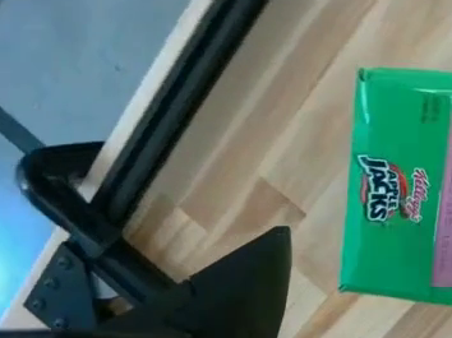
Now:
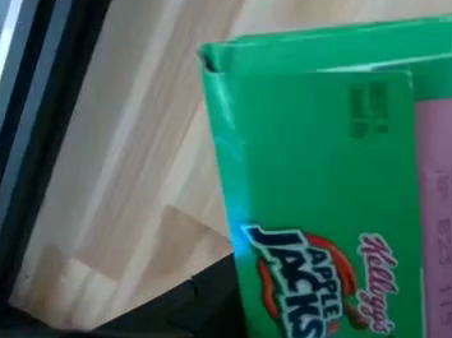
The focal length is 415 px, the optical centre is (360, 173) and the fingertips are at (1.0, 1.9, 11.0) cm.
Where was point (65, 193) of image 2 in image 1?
[185, 156]
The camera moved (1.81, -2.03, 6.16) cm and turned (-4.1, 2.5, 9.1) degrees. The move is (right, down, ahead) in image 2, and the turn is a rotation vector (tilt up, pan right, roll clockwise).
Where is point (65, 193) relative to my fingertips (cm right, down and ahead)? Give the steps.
Same point in image 1: (185, 156)
Lens distortion: small
Corrected for the turn = (185, 156) rotated by (4.1, -2.5, -9.1) degrees = (160, 156)
Parallax in x = 160 − 65 = 95 px
Pixels from centre = 160 − 360 = -200 px
Depth = (focal length × move right − pixels from centre × move ahead) / parallax = (415 × 1.81 − (-200) × 6.16) / 95 = (751.15 − (-1232)) / 95 = 1983.15 / 95 = 20.9 cm
Right of the camera ≈ -15.1 cm
Down from the camera ≈ 1.0 cm
Offset = (right, down, depth) − fingertips = (-15.1, 1.0, 20.9) − (1.0, 1.9, 11.0) = (-16.1, -0.9, 9.9) cm
Between the fingers? no
